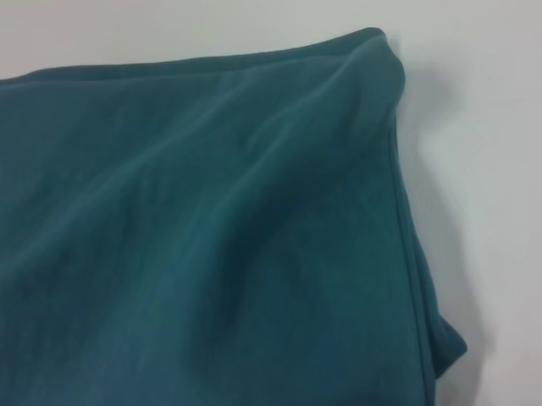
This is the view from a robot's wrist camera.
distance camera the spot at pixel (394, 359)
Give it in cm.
It's 20.6 cm away.
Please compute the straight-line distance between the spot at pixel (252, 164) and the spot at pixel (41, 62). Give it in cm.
Just about 17.2 cm.
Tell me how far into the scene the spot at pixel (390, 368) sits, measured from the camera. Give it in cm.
It's roughly 20.5 cm from the lens.
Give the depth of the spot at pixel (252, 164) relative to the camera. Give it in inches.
Somewhere near 10.1 in.
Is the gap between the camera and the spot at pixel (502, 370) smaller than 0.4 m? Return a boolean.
true
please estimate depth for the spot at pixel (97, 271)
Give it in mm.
Estimated at 250 mm.
